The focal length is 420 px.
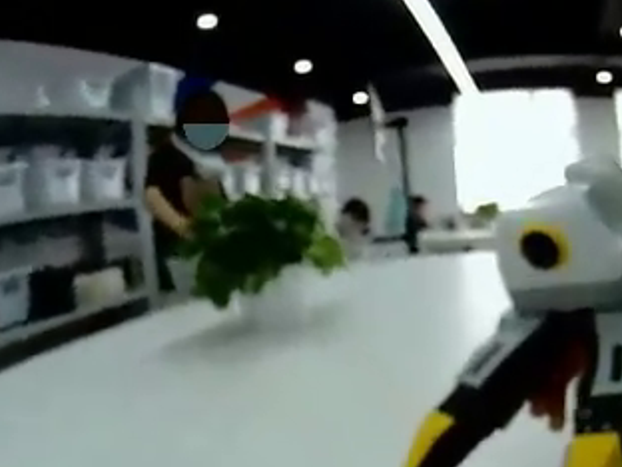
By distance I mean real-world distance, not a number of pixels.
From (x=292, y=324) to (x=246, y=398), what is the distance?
0.354 meters

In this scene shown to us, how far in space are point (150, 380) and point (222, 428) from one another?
0.840 ft

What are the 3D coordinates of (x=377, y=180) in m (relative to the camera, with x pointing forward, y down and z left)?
(5.394, -0.690, -0.836)

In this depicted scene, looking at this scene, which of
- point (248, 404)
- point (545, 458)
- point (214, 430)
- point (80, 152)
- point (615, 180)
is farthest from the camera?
point (80, 152)

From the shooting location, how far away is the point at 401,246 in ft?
7.019

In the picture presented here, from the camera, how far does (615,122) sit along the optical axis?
414.1 centimetres

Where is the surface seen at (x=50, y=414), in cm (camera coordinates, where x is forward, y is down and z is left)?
(50.8, 23.6, 40.4)

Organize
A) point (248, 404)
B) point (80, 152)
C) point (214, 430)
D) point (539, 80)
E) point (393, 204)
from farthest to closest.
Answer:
1. point (539, 80)
2. point (80, 152)
3. point (393, 204)
4. point (248, 404)
5. point (214, 430)

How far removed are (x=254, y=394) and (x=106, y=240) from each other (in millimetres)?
2636

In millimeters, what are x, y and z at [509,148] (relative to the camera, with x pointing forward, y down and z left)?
(4819, -1149, -2390)

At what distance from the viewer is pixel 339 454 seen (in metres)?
0.341

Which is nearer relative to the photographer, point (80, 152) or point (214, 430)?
point (214, 430)

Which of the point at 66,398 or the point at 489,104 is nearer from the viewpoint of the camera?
the point at 66,398

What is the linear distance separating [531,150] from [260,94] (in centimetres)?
324.3

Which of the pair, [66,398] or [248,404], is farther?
[66,398]

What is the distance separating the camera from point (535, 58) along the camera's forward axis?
12.829 ft

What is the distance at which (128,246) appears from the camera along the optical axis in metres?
2.903

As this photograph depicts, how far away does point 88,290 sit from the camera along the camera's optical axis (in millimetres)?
2209

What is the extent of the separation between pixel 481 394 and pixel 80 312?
2.299 meters

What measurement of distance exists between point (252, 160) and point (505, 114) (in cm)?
319.1

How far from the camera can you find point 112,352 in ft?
2.727

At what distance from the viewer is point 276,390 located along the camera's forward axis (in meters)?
0.520

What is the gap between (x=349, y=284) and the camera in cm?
131.2
